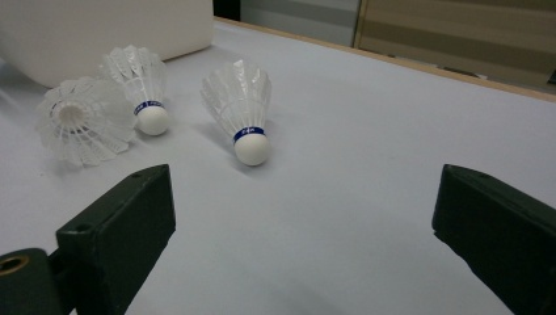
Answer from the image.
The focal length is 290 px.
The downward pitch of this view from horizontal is 38°.
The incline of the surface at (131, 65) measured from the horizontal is 37°.
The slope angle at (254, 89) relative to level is 49°.
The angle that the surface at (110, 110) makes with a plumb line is 14°.
